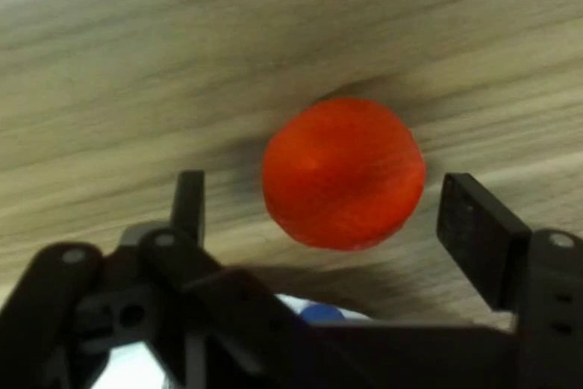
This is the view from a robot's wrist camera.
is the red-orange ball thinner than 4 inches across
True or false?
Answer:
true
